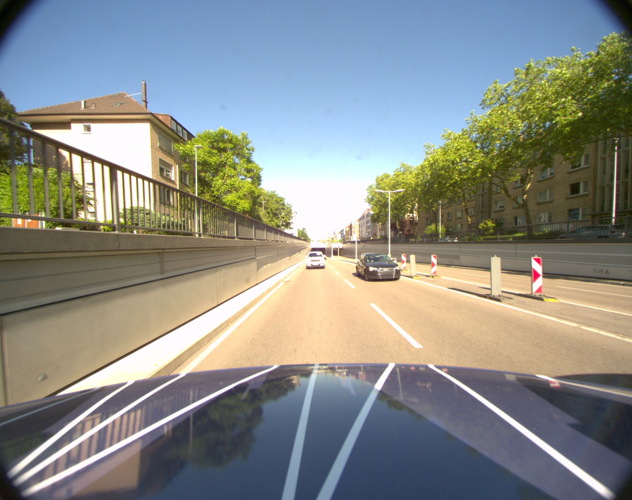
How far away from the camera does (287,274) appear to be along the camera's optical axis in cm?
1637

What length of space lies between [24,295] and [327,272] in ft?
56.0

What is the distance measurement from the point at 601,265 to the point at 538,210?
22.7m

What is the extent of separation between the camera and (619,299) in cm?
740

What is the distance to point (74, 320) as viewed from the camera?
242 centimetres

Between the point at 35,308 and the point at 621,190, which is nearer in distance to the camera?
the point at 35,308

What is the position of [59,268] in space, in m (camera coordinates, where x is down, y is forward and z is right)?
(0.16, 2.23, -2.59)

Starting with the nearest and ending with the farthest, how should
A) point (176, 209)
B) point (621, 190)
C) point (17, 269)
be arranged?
point (17, 269) < point (176, 209) < point (621, 190)

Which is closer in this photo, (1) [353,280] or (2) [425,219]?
(1) [353,280]

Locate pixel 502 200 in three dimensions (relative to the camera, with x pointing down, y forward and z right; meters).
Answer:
(-7.87, 33.36, 27.87)

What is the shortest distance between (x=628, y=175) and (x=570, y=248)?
54.1 ft

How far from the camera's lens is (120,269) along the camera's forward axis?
307 centimetres

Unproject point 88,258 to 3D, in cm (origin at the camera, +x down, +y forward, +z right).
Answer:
(7, 251, -259)

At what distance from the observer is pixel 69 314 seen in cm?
243

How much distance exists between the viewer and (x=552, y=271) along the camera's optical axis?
13.2m

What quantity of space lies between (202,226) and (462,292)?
899 cm

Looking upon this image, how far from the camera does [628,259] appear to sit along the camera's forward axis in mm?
10051

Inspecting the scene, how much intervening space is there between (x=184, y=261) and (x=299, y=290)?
18.8 feet

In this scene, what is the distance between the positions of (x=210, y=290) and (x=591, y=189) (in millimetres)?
35680

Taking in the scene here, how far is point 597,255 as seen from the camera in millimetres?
11170

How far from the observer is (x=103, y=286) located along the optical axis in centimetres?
280

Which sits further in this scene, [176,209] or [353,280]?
[353,280]

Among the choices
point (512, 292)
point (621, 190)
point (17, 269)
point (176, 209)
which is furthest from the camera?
point (621, 190)
